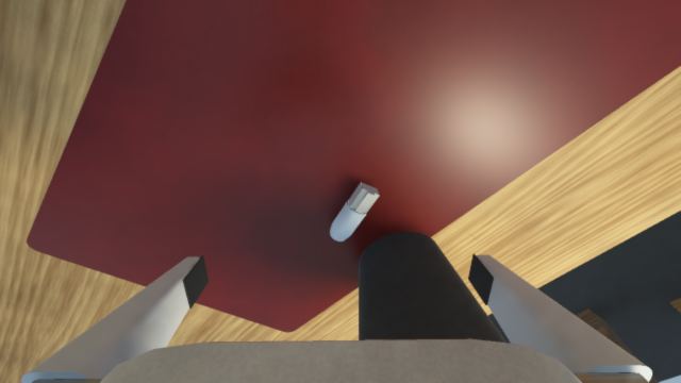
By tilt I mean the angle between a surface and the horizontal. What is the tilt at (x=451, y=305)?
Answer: roughly 82°
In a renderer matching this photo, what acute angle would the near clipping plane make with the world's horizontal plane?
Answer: roughly 37°
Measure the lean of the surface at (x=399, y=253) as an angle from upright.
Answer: roughly 8°
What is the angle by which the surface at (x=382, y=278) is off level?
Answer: roughly 82°
